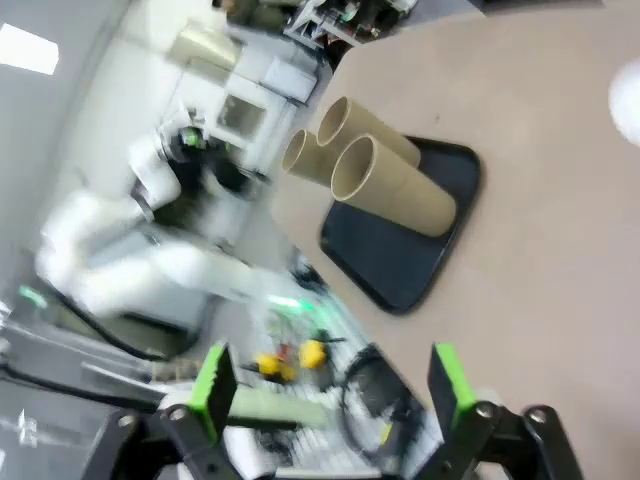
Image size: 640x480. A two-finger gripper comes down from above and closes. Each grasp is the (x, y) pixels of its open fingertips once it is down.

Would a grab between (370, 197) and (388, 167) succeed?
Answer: No

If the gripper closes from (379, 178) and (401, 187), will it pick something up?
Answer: Yes

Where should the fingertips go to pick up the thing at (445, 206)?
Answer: [[366, 217], [401, 148]]

